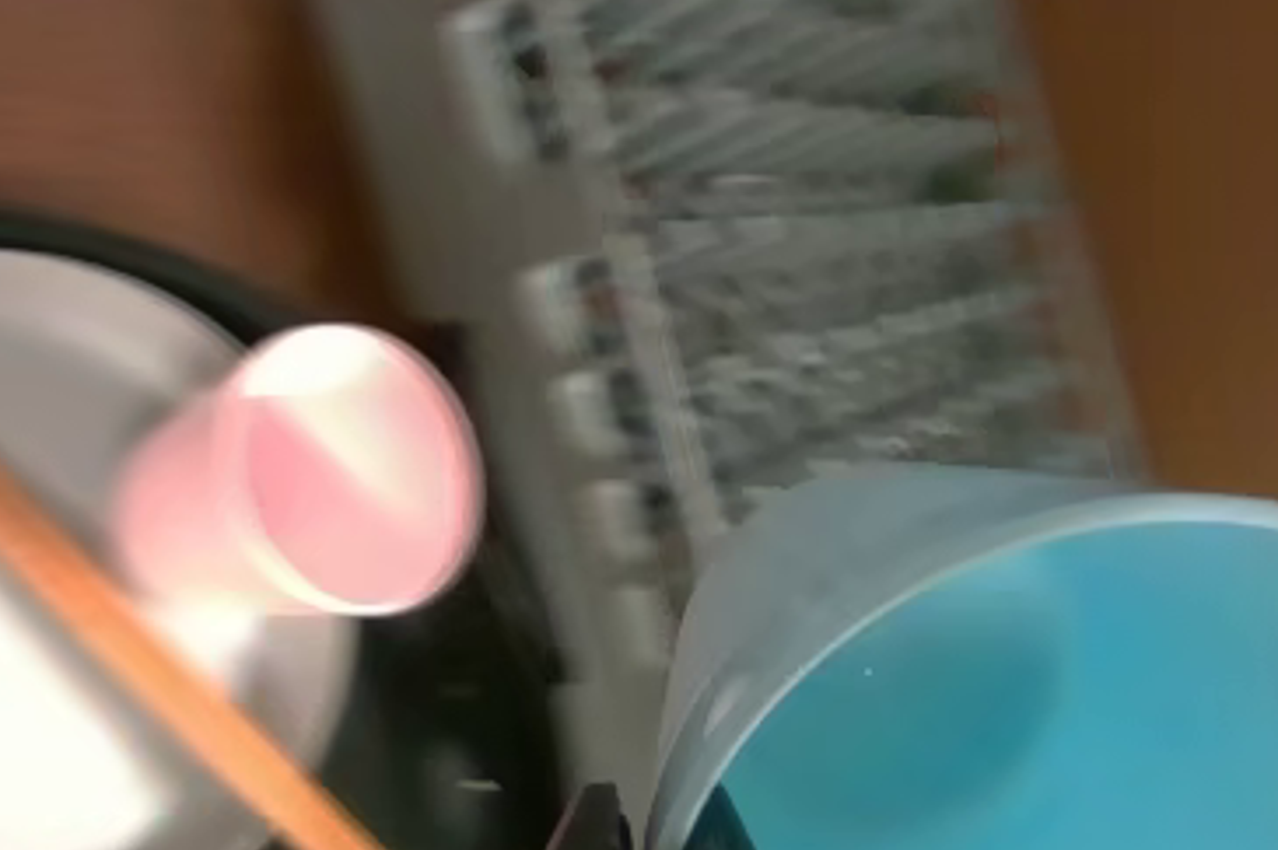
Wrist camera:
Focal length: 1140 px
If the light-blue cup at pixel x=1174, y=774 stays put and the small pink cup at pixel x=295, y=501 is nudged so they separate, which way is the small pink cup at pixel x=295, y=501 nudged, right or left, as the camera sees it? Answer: Left
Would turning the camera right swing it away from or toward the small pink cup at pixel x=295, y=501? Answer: Away from
